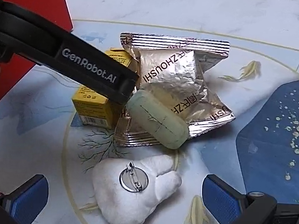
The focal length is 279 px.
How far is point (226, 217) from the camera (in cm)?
10.1
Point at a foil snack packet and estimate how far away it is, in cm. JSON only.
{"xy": [176, 72], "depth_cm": 20.4}
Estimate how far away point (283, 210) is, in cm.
8.1
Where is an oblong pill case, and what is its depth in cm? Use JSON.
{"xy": [158, 120], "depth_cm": 19.5}
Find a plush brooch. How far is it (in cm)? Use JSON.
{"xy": [132, 194], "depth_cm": 15.9}
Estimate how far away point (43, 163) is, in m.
0.214
